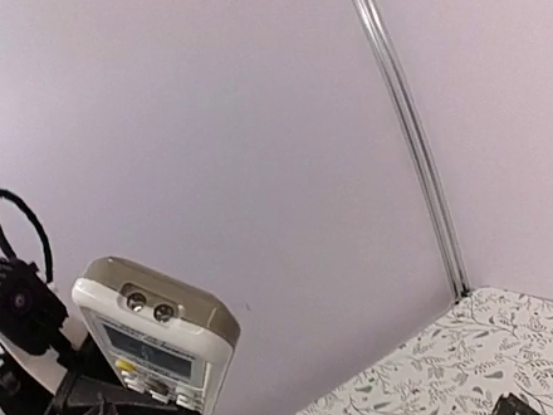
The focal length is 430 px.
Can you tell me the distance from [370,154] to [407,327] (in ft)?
1.217

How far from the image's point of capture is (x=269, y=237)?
726 millimetres

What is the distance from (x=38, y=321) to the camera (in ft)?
0.669

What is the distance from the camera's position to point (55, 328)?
0.714ft

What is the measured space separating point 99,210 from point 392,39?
0.615 meters

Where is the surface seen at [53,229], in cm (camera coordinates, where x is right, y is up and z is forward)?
(-33.9, -3.3, 59.3)

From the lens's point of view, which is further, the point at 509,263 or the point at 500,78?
the point at 509,263

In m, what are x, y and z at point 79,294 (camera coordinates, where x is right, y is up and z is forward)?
(-0.054, -0.024, 0.108)

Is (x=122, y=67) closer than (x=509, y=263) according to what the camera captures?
Yes

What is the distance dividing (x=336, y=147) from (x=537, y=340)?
0.490m

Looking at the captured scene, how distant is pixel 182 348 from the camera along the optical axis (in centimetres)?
10.9

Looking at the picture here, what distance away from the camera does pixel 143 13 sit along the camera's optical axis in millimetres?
630

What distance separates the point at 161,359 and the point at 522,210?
27.98 inches

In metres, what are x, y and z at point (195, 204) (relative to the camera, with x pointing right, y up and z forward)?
(-0.129, 0.005, 0.676)

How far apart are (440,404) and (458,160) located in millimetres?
442

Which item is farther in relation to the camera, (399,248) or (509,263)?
(399,248)

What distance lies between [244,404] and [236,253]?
277mm

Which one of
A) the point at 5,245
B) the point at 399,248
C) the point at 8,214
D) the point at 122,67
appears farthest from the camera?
the point at 399,248

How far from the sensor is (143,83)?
63.7cm

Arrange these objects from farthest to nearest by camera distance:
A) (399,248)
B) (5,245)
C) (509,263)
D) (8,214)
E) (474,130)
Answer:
(399,248) → (509,263) → (474,130) → (8,214) → (5,245)

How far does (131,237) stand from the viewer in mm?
639

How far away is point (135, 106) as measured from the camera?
0.634 m

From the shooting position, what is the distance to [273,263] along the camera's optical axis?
729 millimetres
